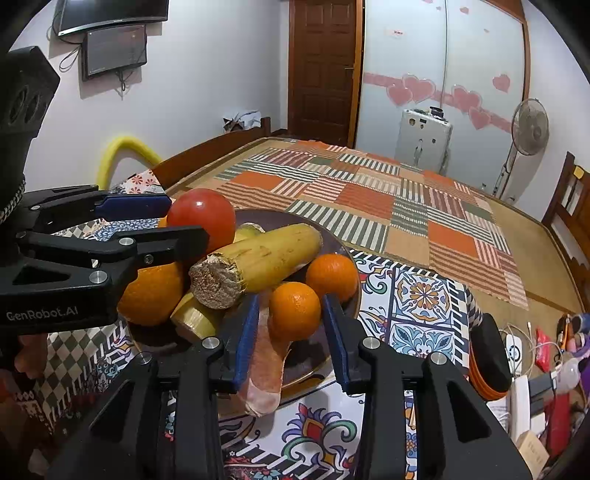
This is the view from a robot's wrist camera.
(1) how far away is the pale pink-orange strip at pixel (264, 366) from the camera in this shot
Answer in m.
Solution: 0.109
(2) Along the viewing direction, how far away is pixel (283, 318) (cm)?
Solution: 11.2
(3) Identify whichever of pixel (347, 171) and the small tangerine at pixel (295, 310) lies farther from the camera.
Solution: pixel (347, 171)
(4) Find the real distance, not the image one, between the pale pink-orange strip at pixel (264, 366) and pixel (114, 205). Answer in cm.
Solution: 13.8
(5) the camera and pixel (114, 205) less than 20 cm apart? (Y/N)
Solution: Y
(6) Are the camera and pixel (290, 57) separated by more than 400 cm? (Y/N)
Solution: N
